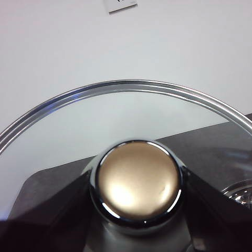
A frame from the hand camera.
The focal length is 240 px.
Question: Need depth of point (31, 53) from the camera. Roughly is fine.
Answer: 30 in

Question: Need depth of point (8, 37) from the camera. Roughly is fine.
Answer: 29 in

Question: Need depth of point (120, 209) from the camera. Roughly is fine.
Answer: 4 in

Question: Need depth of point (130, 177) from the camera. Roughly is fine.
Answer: 4 in

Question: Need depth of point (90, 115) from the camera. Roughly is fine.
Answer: 32 in

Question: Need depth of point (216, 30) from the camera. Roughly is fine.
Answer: 29 in

